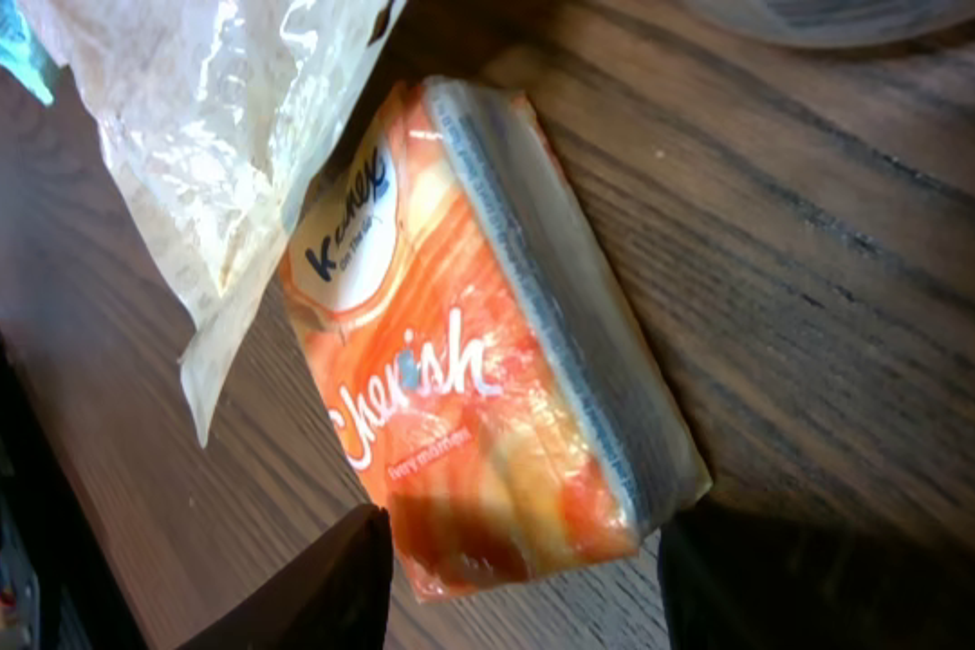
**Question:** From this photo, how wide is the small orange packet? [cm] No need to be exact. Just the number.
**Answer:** 5

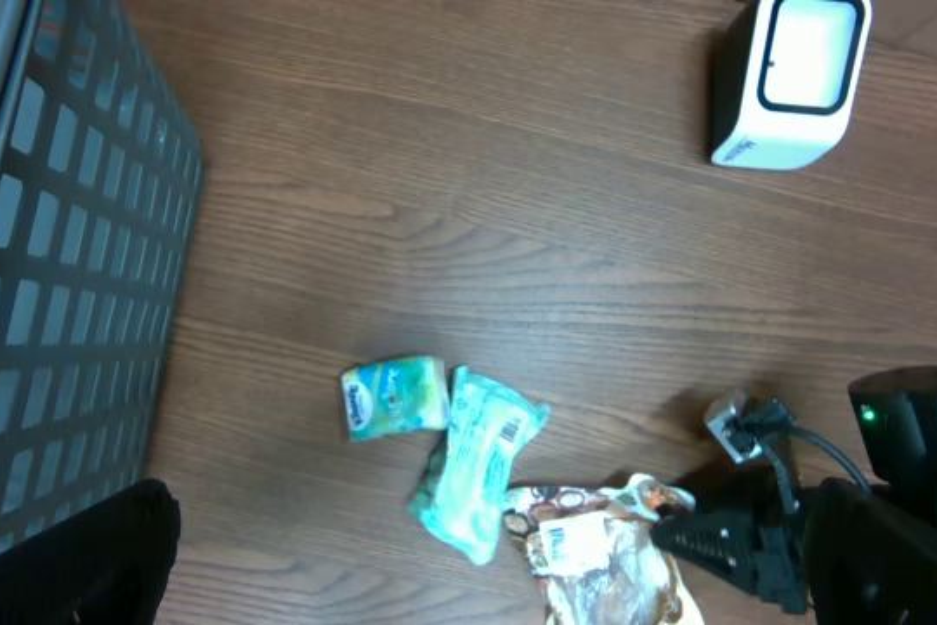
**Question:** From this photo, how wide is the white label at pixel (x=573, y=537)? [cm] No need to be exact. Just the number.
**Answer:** 5

